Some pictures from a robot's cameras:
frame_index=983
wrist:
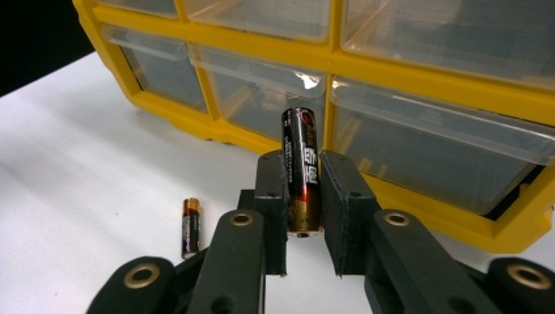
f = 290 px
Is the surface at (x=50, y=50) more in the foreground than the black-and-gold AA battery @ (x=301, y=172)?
no

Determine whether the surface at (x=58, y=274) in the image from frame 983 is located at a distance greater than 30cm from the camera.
no

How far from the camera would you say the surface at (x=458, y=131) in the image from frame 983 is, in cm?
about 14.3cm

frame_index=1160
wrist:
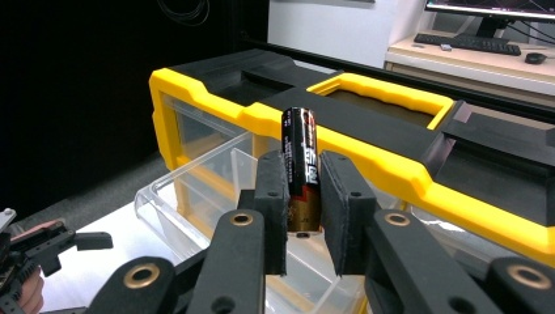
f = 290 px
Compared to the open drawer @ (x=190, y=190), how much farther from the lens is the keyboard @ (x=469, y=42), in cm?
about 110.6cm

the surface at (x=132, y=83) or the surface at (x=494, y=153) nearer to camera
the surface at (x=494, y=153)

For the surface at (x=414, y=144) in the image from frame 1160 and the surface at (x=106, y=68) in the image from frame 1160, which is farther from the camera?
the surface at (x=106, y=68) in the image from frame 1160

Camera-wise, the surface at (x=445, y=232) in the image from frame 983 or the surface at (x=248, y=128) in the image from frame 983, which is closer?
the surface at (x=445, y=232) in the image from frame 983

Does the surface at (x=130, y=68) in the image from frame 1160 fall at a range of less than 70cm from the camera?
no

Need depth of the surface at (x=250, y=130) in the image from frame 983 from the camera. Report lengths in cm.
about 26.7cm

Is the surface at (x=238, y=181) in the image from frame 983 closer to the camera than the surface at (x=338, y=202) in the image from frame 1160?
no

